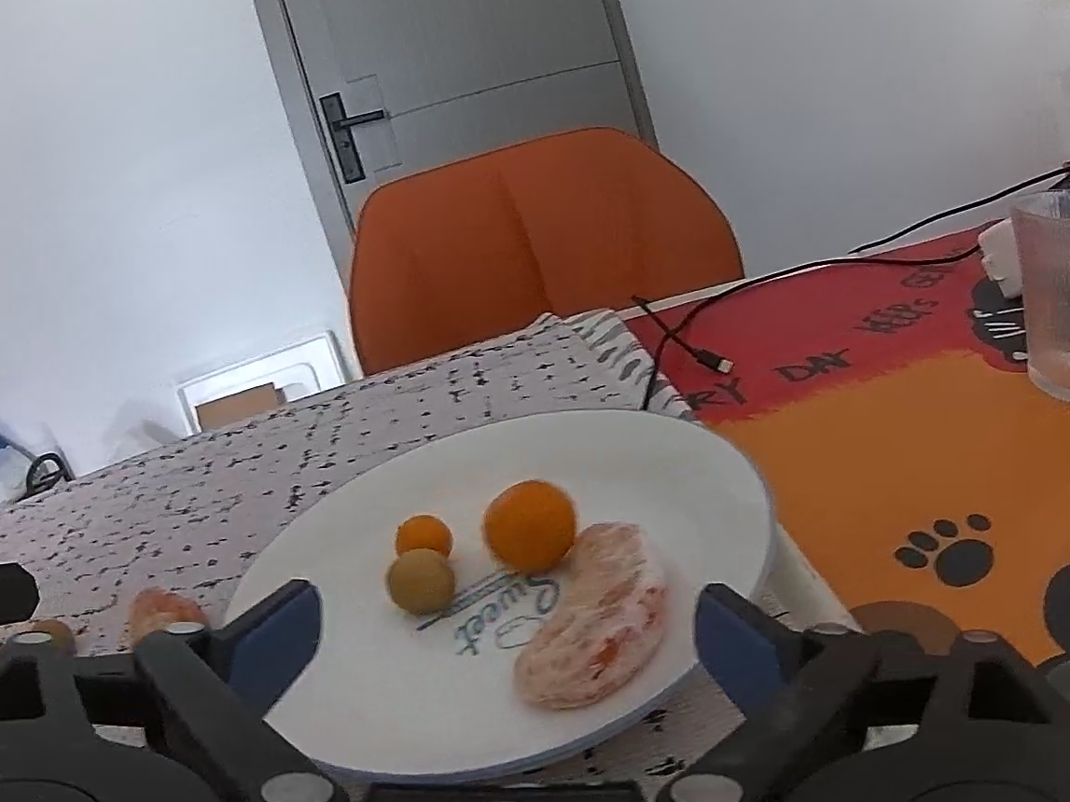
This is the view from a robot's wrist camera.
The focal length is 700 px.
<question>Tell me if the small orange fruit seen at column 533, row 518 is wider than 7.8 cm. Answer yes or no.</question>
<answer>no</answer>
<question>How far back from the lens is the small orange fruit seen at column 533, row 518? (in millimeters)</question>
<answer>263</answer>
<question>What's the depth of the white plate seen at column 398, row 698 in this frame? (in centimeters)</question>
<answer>23.0</answer>
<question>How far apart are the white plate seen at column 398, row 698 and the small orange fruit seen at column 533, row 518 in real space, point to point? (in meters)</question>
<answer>0.084</answer>
